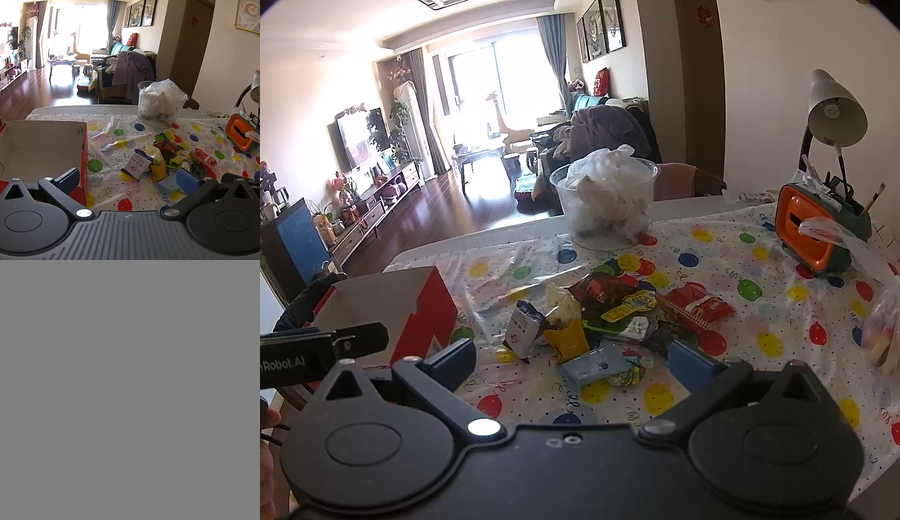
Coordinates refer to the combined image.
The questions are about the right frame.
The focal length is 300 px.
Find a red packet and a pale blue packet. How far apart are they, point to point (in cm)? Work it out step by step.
Red packet: pixel (698, 306), depth ≈ 40.0 cm
Pale blue packet: pixel (594, 366), depth ≈ 36.8 cm
Gap in the image plane ≈ 16.8 cm
Depth gap = 40.0 − 36.8 = 3.2 cm
Straight-line distance = √(gap in the image plane² + depth gap²) = √(16.8² + 3.2²) = 17.1 cm
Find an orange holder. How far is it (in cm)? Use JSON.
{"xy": [793, 204], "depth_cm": 47.9}
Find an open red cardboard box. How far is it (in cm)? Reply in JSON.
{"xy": [427, 307], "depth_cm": 41.4}
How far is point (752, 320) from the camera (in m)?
0.405
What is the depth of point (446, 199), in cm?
341.7
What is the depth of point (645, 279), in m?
0.526
